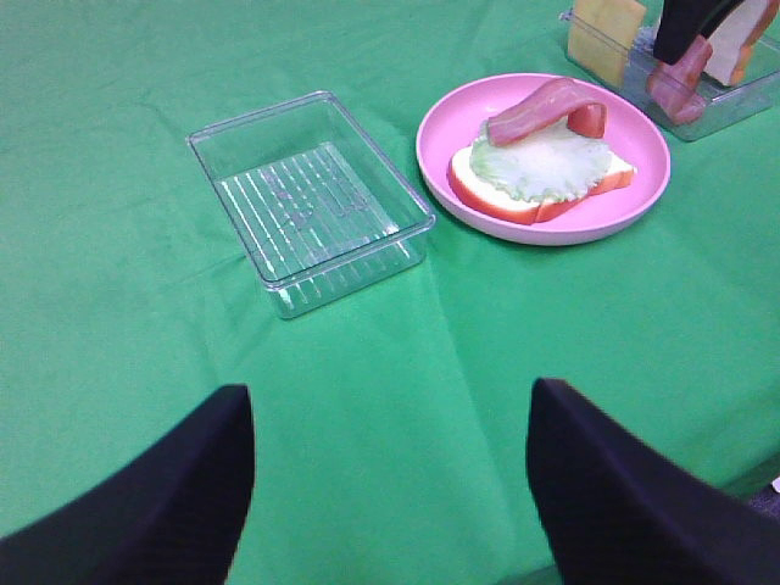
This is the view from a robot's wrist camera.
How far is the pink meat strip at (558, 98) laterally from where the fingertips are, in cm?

15.0 cm right, approximately.

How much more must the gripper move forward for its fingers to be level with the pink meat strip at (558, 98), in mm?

Around 420 mm to go.

